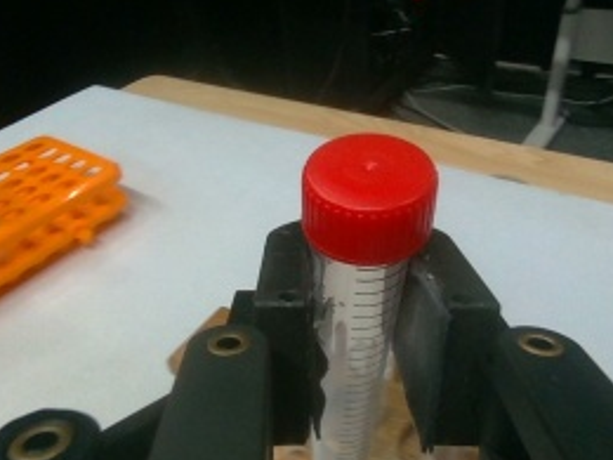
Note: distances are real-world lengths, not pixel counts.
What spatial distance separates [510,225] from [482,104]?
65.63 inches

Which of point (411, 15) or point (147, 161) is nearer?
point (147, 161)

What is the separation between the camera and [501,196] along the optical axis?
0.409 meters

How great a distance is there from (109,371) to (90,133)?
357 millimetres

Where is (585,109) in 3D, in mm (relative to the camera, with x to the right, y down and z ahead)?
(972, -418, 1787)

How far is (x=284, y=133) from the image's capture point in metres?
0.531

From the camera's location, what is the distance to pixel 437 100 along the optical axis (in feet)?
6.446

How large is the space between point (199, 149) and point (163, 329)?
0.787 ft

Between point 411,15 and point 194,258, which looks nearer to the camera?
point 194,258

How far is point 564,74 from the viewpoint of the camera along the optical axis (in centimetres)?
157.5

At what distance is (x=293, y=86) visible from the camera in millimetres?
1712

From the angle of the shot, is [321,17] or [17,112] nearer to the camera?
[17,112]

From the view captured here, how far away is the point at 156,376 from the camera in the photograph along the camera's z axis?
0.991 feet

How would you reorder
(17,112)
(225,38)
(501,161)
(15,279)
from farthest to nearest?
(225,38) > (17,112) > (501,161) > (15,279)

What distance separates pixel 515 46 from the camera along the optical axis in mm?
2035

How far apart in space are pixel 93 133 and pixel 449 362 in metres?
0.583

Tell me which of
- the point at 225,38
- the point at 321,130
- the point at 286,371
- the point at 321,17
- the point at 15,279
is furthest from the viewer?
the point at 225,38

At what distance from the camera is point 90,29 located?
1.373 m

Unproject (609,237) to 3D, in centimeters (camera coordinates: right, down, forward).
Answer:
(21.3, 0.5, 36.0)

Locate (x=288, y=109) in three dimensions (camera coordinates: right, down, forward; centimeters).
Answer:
(-2.2, -14.6, 62.4)

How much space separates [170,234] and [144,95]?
0.367 m

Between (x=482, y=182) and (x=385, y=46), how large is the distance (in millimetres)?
1580

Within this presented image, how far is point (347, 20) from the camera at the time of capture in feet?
5.062
